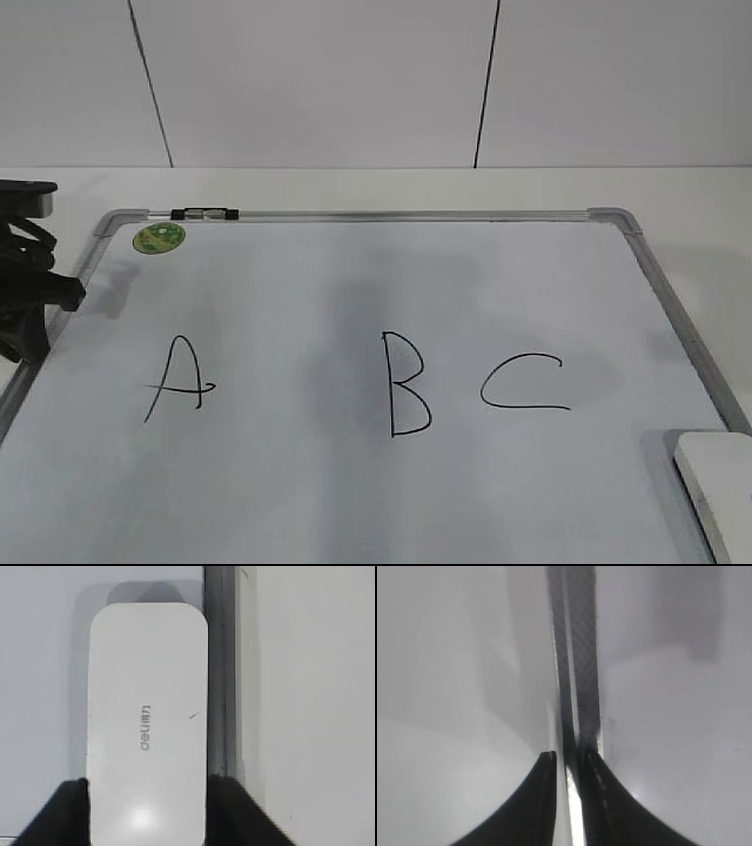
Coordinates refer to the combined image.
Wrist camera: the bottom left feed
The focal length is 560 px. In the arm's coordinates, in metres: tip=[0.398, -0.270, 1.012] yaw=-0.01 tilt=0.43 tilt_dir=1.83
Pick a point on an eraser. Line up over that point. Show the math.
Eraser: at (147, 696)
Spot straight below the gripper: (176, 745)
Error right in the picture ≈ -0.015 m
Error up in the picture ≈ 0.025 m
Picture right, in the arm's axes = (cos(yaw), sin(yaw)) = (cos(-0.01), sin(-0.01)) = (1.000, -0.010)
Picture up, in the arm's axes = (-sin(yaw), cos(yaw)) = (0.010, 1.000)
Move = error right × picture right + error up × picture up = -0.015 × (1.000, -0.010) + 0.025 × (0.010, 1.000) = (-0.015, 0.025) m
Target = tip + move = (0.398, -0.270) + (-0.015, 0.025) = (0.383, -0.245) m
Length of the move = √((-0.015)² + 0.025²) = 0.029 m
Lined up already (within 0.02 m)? 0.029 ≥ 0.02, so no
